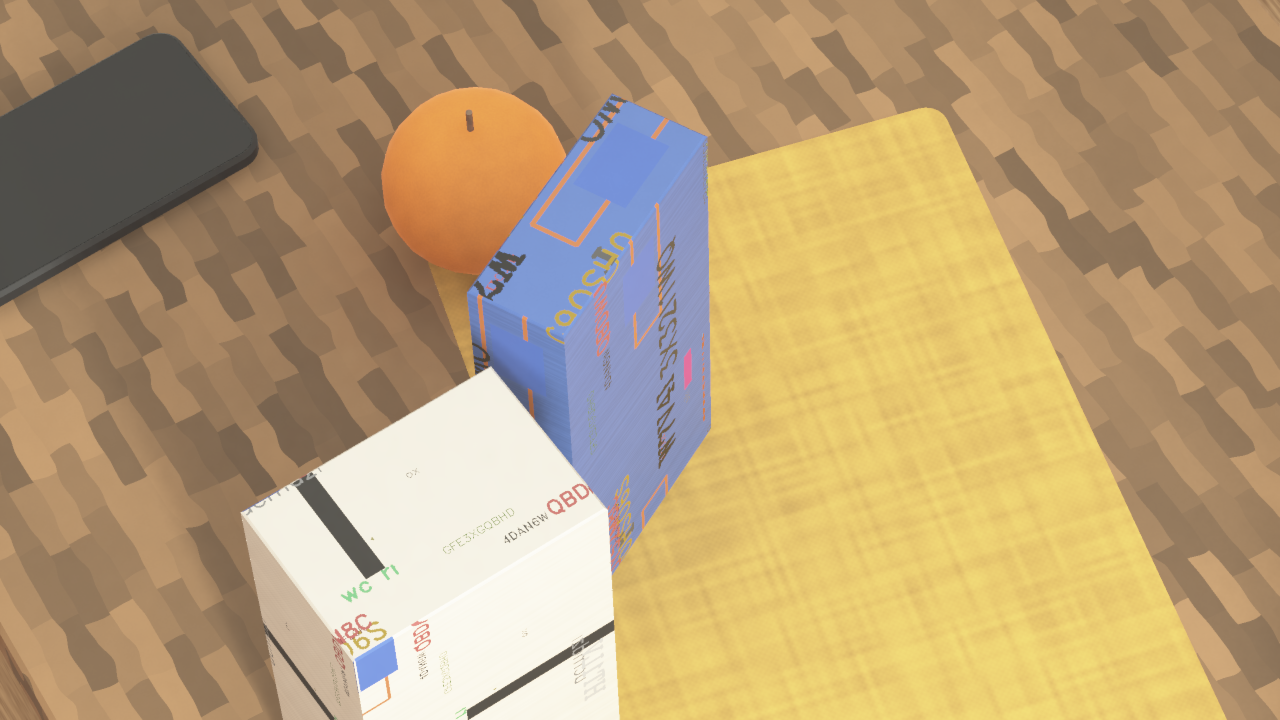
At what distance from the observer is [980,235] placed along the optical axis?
148.5 centimetres

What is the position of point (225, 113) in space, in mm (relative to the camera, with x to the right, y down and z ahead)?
(-158, -94, 1514)

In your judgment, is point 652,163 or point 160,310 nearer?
point 652,163

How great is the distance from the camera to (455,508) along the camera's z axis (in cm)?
122.6

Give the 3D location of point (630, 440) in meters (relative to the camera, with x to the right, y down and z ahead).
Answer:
(-0.003, 0.028, 1.358)

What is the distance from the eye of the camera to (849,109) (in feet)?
4.984

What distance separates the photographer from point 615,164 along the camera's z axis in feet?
4.217

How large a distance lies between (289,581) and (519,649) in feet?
0.274

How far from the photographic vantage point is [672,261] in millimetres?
1315

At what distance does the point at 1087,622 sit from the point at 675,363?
0.173m

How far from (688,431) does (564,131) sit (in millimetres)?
158

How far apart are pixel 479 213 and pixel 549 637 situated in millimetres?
223

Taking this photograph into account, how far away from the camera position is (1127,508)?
141.8cm

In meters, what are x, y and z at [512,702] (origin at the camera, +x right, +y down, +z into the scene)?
(-0.041, 0.111, 1.281)

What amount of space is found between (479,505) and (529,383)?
0.232 ft

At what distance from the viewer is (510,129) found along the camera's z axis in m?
1.440

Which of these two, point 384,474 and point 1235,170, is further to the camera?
point 1235,170

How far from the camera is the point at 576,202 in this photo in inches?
50.29

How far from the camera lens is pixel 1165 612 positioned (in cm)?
139.4

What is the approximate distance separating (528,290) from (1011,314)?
0.883 ft

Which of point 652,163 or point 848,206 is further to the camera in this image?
point 848,206
